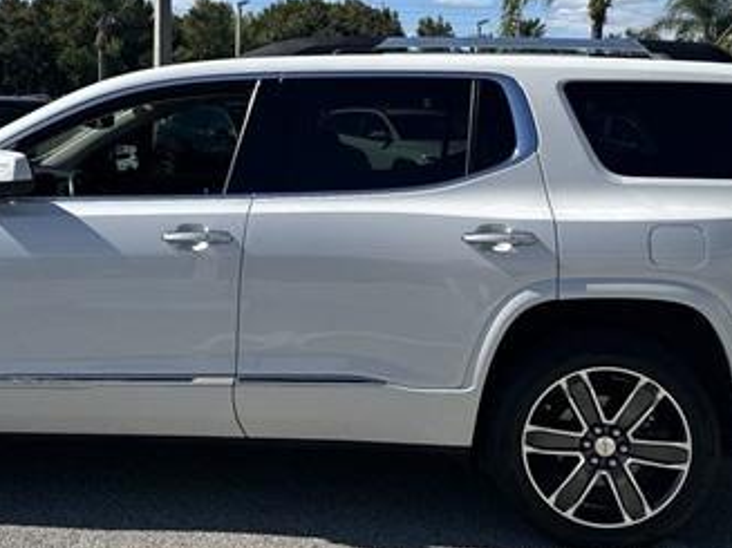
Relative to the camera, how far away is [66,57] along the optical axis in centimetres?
6562

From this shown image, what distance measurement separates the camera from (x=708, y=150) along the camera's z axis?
4.31 meters

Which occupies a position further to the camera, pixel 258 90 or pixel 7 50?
pixel 7 50

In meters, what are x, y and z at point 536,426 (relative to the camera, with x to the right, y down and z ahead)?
(0.63, 0.56, 4.27)

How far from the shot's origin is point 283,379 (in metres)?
4.17

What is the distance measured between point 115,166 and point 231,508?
1.46 meters

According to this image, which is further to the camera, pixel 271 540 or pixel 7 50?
pixel 7 50

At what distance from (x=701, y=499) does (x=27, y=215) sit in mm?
2709

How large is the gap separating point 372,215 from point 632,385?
1141 mm

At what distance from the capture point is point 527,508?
4306mm

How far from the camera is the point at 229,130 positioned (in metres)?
4.37

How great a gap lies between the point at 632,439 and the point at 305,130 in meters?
1.67

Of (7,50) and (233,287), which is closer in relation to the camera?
(233,287)

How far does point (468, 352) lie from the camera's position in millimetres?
4162

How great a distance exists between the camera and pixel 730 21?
43.8m

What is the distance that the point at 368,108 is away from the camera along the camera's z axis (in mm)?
4330

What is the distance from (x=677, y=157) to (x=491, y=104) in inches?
27.9

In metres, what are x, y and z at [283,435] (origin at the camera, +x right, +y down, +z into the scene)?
(-0.32, 0.61, 4.27)

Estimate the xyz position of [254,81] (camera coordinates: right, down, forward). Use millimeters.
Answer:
(-435, -749, 4341)

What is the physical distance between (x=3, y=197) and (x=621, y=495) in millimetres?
2560

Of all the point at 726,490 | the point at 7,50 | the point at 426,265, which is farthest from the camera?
the point at 7,50

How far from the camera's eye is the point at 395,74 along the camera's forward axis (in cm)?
434

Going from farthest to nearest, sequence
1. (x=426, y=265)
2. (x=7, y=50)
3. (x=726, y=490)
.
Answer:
(x=7, y=50) → (x=726, y=490) → (x=426, y=265)
